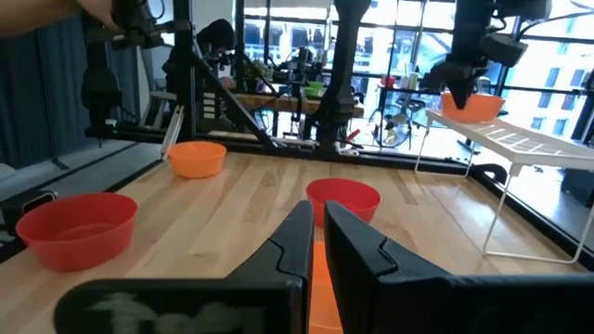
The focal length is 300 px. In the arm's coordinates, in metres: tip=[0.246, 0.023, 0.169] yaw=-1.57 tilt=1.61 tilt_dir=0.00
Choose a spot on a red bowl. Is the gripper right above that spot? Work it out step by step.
Red bowl: pixel (75, 231)
Spot straight below the gripper: below the image
Gap right in the image ~ -0.294 m
Gap up in the image ~ 0.248 m
Image right, in the arm's axes = (cos(yaw), sin(yaw)) = (cos(-1.57), sin(-1.57)) = (0.001, -1.000)
Image up, in the arm's axes = (-sin(yaw), cos(yaw)) = (1.000, 0.001)
Move = gap right * image right + gap up * image up = -0.294 * (0.001, -1.000) + 0.248 * (1.000, 0.001) = (0.248, 0.294) m
Goal = tip + move = (0.246, 0.023) + (0.248, 0.294) = (0.494, 0.317) m
Distance to move = sqrt(0.248**2 + 0.294**2) = 0.385 m
Lined up (within 0.02 m)? 0.385 >= 0.02, so no
